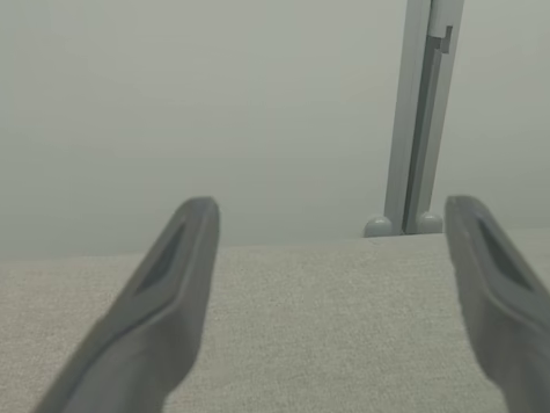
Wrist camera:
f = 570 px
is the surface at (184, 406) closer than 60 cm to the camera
Yes.

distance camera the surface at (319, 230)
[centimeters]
75.4 cm.

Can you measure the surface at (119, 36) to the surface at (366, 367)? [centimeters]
45.8 cm.

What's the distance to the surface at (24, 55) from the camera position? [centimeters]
61.3 cm.

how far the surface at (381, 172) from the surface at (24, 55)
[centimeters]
43.2 cm.

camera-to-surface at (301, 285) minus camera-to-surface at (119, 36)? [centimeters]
-22.4 cm.

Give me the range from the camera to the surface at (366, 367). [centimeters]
31.2 cm.

